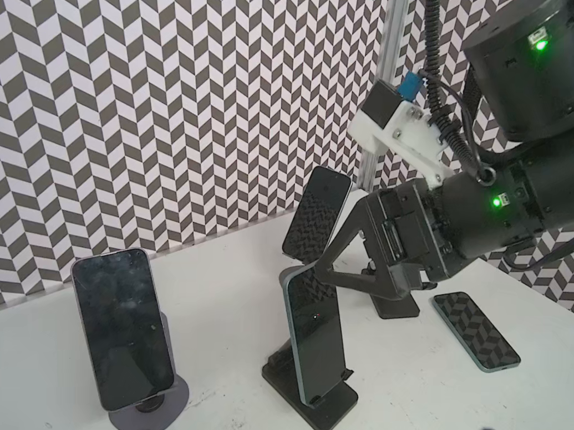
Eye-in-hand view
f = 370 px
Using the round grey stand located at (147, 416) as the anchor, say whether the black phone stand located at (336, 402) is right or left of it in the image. Right.
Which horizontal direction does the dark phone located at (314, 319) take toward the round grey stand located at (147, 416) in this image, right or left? Left.
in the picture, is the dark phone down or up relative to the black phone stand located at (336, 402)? Up.
